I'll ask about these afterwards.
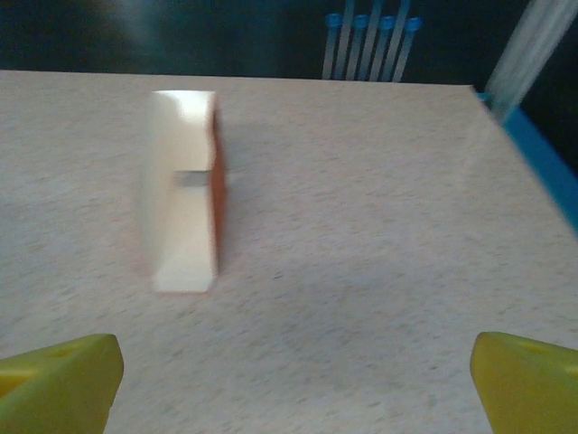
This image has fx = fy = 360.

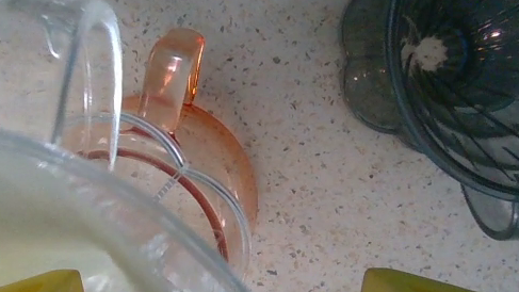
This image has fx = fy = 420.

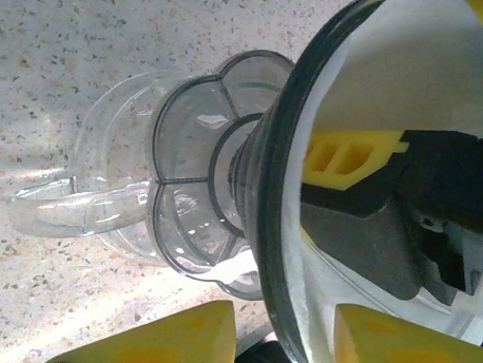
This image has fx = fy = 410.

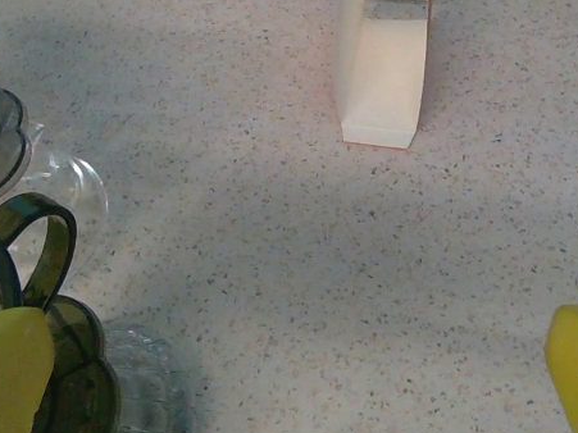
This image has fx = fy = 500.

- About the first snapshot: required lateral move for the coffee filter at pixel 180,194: left
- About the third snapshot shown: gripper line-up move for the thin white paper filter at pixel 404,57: right 29 mm / up 52 mm
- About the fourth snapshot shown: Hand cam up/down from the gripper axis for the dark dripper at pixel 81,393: down
